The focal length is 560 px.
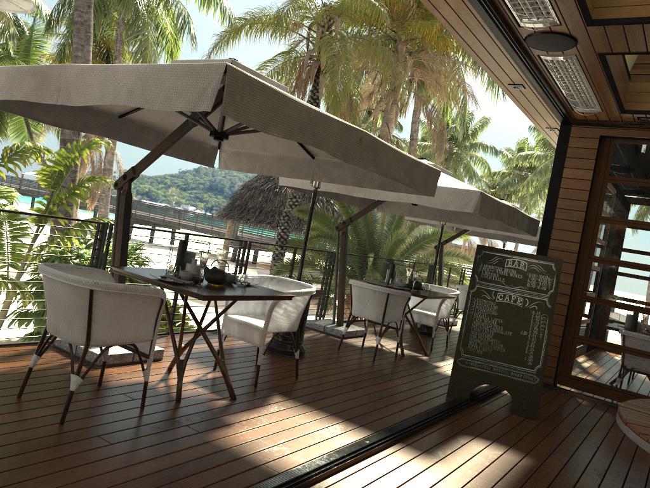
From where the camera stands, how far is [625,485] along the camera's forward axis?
143 inches

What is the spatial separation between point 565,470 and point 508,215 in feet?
9.48

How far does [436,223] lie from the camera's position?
894 centimetres

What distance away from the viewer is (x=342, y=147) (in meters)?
3.15

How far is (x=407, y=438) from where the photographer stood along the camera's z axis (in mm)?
3738

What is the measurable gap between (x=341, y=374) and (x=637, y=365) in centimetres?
326

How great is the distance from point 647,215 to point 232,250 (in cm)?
5008

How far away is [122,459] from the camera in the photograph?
271 centimetres

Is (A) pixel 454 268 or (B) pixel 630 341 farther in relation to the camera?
(A) pixel 454 268

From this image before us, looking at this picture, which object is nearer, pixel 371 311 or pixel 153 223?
pixel 371 311

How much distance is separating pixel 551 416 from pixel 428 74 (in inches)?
605

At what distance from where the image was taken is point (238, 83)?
2.41 m

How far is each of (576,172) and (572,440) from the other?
3.12 metres

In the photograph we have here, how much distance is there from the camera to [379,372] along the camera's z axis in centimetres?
547

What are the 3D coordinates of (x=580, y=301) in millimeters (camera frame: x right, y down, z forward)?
(2853, 762, 6286)

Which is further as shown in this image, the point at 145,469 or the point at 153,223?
the point at 153,223

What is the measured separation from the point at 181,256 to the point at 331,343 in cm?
287

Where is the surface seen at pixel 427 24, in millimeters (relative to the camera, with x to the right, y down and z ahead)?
(2741, -5577, 15049)

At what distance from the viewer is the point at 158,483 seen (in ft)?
8.34

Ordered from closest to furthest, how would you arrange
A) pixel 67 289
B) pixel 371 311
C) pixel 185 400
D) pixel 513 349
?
pixel 67 289 → pixel 185 400 → pixel 513 349 → pixel 371 311

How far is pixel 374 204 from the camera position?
23.2 feet

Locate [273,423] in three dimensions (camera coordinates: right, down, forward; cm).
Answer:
(-32, 120, 356)

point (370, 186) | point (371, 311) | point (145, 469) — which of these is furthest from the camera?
point (371, 311)
